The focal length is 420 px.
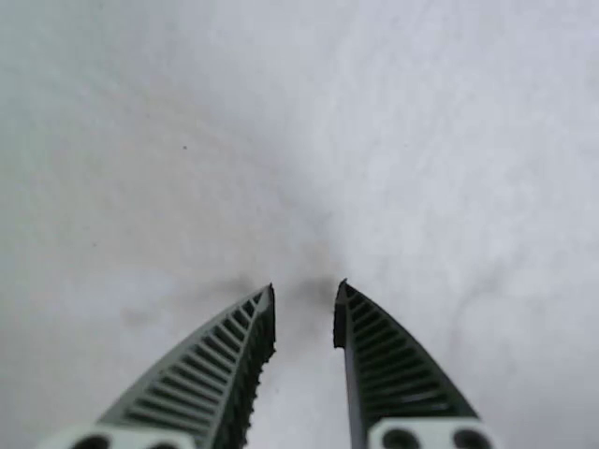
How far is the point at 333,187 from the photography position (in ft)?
0.41

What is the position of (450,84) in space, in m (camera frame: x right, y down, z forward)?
(0.043, -0.041, 0.121)

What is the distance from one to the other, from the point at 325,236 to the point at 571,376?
0.296 feet

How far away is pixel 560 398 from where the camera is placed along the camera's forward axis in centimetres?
13.4

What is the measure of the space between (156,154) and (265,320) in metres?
0.06

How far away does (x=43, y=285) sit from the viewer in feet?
0.42

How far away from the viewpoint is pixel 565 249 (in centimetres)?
12.8

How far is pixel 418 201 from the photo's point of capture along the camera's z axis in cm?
12.6

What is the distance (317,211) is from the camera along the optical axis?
0.13 m

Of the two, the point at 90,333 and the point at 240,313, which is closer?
the point at 240,313

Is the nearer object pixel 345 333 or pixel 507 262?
pixel 345 333

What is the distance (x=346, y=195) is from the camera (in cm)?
12.5

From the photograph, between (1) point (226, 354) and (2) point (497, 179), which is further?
(2) point (497, 179)

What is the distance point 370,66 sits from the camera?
0.394 feet

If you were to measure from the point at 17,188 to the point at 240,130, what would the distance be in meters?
0.07

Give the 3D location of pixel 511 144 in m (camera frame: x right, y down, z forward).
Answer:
(0.062, -0.024, 0.123)

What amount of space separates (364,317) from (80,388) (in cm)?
9.3

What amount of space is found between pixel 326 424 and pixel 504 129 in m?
0.10

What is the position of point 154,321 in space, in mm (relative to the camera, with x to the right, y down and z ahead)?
(-44, 29, 130)

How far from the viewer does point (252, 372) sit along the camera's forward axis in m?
0.10
